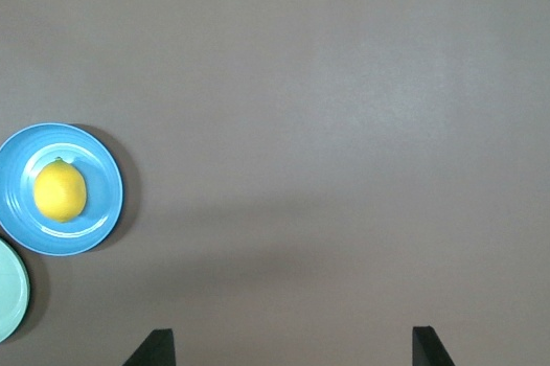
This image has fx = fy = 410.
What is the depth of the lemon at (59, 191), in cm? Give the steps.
True size ≈ 7.9 cm
Opposite edges: (43, 167), (75, 216)
Size in the image = sqrt((75 - 43)^2 + (216 - 167)^2) = 59 px
Distance from the camera = focal length * true size / size in the image = 410 * 7.9 / 59 = 54.9 cm
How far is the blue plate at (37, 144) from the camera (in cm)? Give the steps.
True size ≈ 19.6 cm
Opposite edges: (55, 123), (55, 255)
Size in the image = 255 - 123 = 132 px
Distance from the camera = focal length * true size / size in the image = 410 * 19.6 / 132 = 60.9 cm
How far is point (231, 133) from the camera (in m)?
0.60
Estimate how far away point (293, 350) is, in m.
0.64
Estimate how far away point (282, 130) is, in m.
0.60
